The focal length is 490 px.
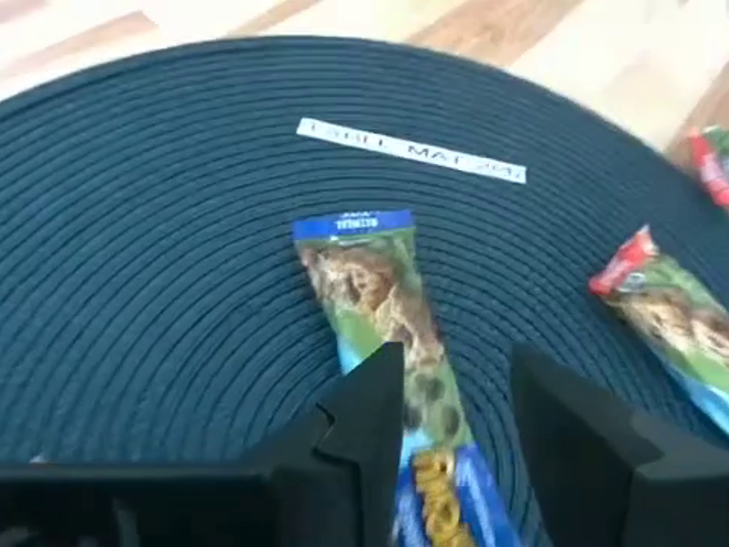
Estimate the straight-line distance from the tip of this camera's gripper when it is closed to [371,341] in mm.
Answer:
44

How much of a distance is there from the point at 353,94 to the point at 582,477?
7.25 inches

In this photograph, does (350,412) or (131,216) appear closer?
(350,412)

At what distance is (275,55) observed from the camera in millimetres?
220

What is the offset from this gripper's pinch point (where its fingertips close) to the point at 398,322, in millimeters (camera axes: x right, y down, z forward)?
(-10, -5, 43)

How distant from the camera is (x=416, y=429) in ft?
0.448

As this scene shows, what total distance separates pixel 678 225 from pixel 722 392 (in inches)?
3.22

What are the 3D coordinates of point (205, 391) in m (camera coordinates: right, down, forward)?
(-0.045, 0.034, 0.146)

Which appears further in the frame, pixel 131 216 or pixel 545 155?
pixel 545 155

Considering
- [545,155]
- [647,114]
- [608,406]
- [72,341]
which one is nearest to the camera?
[608,406]

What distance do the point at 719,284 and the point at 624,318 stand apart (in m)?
0.053

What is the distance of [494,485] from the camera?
131 millimetres

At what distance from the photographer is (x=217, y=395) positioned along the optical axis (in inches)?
5.72

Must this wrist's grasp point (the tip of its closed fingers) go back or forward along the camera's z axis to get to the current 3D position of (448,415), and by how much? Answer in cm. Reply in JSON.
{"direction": "forward", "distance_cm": 3.2}

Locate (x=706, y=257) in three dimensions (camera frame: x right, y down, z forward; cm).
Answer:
(14.7, -0.7, 19.8)

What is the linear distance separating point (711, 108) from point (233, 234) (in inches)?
10.13

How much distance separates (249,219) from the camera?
0.176m

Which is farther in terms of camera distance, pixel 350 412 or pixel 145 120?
pixel 145 120

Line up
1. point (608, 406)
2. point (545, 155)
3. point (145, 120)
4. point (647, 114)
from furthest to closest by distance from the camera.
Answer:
point (647, 114) → point (545, 155) → point (145, 120) → point (608, 406)

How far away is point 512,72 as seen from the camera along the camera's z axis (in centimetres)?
24.0

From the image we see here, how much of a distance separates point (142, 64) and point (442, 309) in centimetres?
15.2

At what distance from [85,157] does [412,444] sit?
146 mm

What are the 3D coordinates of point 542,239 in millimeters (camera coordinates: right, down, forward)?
(71, -14, 191)

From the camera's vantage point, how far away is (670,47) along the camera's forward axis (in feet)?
0.897

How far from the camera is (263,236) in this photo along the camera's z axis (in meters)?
0.173

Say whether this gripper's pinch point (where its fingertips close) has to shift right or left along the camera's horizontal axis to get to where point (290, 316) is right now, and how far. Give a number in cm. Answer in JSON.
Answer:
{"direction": "left", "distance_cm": 4.4}

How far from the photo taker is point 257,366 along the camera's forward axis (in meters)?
0.151
